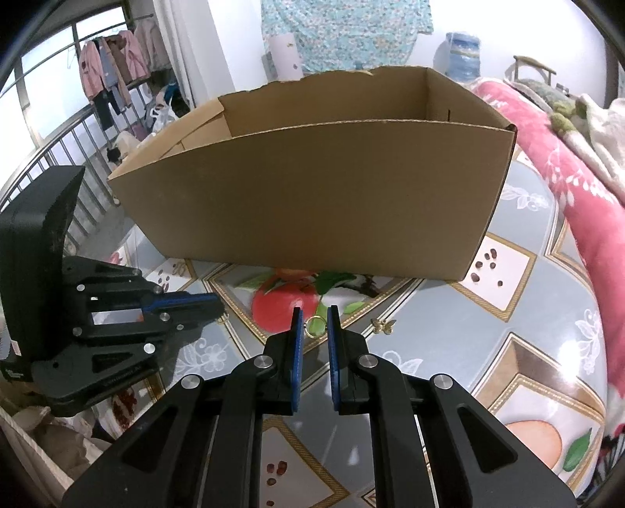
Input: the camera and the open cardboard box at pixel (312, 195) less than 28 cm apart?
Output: Yes
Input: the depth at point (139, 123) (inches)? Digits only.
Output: 67.3
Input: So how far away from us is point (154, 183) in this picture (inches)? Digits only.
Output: 5.3
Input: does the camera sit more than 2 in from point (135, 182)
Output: Yes
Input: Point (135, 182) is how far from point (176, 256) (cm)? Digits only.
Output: 10.4
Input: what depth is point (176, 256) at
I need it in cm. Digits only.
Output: 22.4
